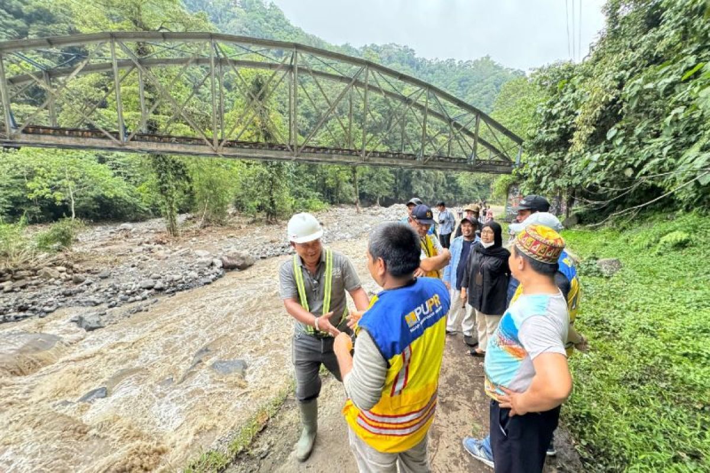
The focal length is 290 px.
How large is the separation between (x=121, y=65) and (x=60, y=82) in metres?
3.53

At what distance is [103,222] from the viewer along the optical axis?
2023 centimetres

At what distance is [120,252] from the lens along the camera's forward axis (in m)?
12.5

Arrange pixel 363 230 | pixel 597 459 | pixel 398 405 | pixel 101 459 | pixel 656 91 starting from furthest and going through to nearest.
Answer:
pixel 363 230
pixel 656 91
pixel 101 459
pixel 597 459
pixel 398 405

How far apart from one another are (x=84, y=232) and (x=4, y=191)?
3.92 metres

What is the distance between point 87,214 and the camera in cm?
1950

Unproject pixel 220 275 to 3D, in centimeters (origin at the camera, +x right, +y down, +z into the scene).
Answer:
(-453, 133, 992)

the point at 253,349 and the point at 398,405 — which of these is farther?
the point at 253,349

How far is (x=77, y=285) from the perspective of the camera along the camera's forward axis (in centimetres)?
861

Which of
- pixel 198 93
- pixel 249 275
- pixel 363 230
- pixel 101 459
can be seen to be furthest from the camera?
pixel 198 93

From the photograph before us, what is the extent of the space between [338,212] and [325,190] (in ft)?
27.6

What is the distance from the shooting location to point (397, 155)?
42.6ft

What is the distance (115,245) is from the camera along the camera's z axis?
45.1 feet

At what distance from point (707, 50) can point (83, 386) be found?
9739 millimetres

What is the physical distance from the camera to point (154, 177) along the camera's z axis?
14.0 m

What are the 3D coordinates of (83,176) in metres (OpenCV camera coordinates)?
(-14.62, -3.24, 15.84)

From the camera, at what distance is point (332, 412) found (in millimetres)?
3094

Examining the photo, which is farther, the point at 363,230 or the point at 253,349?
the point at 363,230

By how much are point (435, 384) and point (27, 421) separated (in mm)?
5613

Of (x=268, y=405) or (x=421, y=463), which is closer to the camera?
(x=421, y=463)

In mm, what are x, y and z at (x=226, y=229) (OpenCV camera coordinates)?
(-8077, -464, 18438)

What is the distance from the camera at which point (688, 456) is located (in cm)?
226

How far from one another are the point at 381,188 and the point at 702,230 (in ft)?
129
